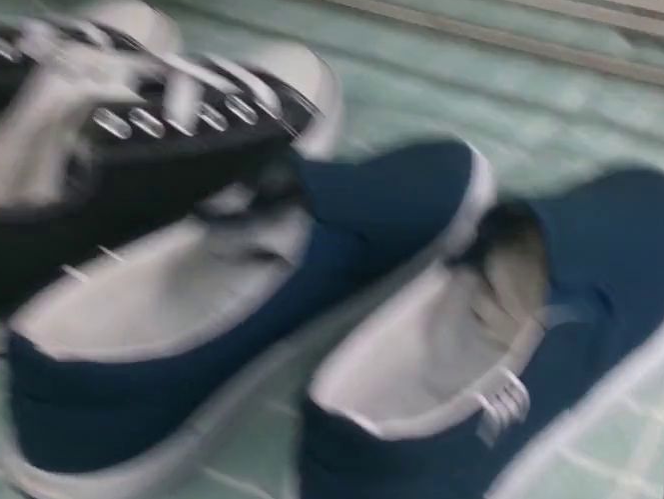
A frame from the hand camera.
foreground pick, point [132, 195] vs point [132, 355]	Point [132, 355].
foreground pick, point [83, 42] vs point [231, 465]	Point [231, 465].
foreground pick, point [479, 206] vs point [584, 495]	Point [584, 495].
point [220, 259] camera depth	38.1 centimetres.
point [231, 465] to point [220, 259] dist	8.6 centimetres.
